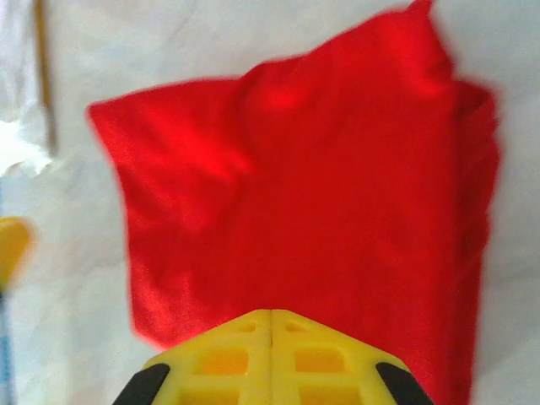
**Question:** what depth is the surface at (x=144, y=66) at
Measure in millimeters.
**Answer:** 302 millimeters

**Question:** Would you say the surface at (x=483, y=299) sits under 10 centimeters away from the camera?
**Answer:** No

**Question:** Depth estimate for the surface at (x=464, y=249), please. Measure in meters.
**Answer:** 0.155 meters

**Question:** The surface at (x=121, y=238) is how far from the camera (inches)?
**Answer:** 13.4 inches

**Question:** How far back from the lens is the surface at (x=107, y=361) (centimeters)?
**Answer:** 37.3 centimeters

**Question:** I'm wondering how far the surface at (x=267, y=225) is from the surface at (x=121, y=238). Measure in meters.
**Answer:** 0.196 meters

